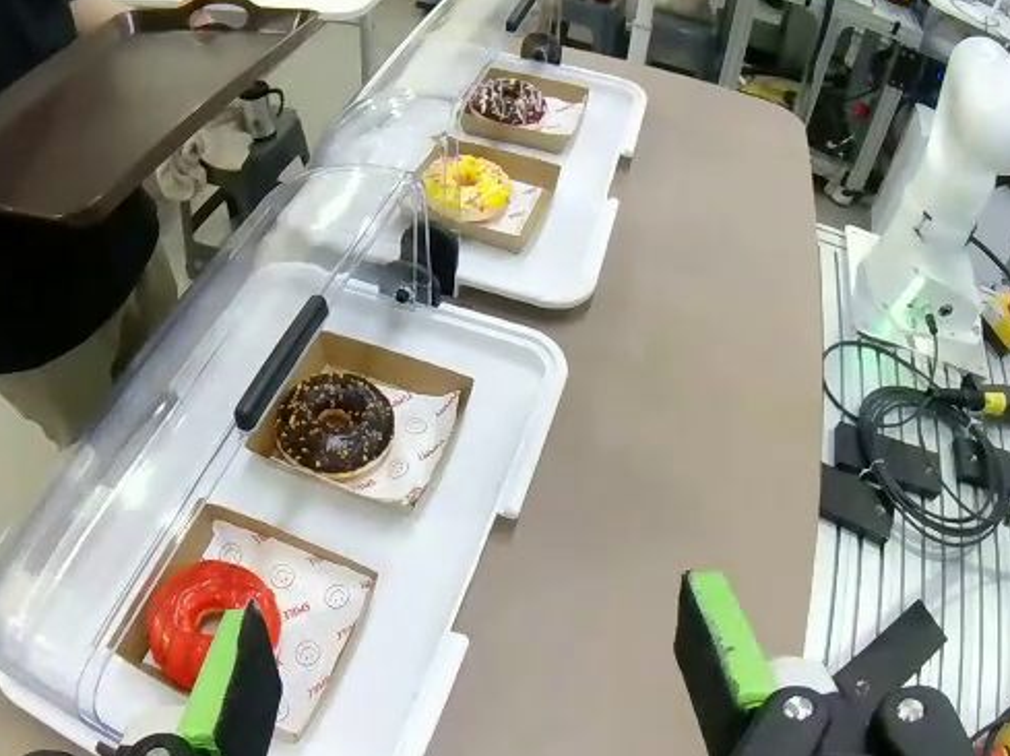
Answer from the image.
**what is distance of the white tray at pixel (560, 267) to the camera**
Depth: 71.7 cm.

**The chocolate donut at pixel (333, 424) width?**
About 8.9 cm.

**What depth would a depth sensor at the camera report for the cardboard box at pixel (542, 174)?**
Roughly 79.3 cm from the viewpoint.

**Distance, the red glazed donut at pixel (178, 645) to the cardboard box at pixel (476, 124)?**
I get 65.2 cm.

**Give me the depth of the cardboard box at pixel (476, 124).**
I'd say 83.8 cm.

